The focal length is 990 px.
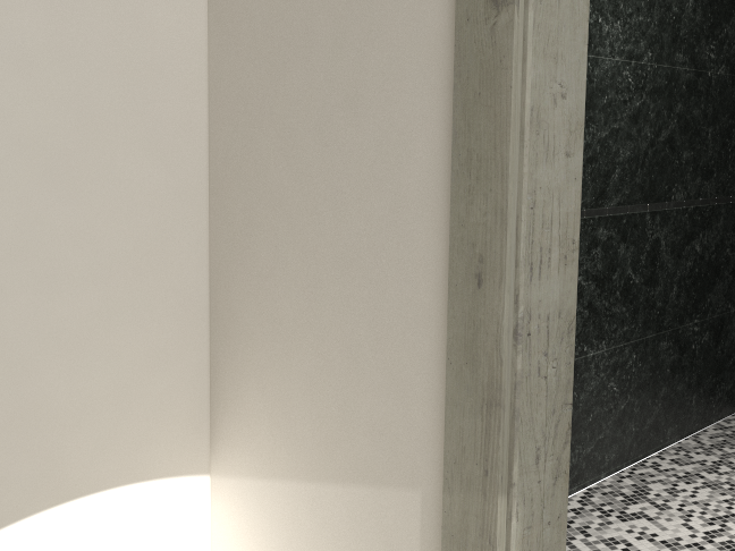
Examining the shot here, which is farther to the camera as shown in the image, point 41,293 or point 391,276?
point 41,293

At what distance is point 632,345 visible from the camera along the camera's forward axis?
3842 millimetres

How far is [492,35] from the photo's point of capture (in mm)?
1531

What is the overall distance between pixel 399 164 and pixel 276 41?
0.50 metres

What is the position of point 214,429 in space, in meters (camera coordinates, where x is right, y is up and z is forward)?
(-0.35, -0.36, 2.50)

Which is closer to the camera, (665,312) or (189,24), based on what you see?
(189,24)

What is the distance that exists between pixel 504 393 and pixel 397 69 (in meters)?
0.61

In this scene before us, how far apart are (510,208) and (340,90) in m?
0.54

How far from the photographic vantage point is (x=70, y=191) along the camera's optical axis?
7.26 feet

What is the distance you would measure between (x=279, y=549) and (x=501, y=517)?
80cm

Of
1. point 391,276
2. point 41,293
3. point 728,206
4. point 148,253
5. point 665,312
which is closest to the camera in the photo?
point 391,276

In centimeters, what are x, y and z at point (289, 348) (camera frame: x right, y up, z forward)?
(-16, -15, 217)

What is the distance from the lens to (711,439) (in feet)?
13.9

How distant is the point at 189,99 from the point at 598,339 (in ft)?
6.27

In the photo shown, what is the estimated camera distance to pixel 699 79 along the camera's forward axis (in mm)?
3956

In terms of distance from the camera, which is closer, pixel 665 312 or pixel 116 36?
pixel 116 36

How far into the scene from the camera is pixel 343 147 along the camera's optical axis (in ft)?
6.37

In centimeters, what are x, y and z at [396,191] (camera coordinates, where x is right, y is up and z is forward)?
(5, 15, 180)

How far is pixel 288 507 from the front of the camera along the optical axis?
223 centimetres

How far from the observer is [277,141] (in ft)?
7.04

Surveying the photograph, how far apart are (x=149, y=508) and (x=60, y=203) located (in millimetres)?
729

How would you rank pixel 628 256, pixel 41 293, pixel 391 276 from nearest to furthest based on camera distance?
pixel 391 276
pixel 41 293
pixel 628 256

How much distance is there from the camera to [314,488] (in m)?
2.13
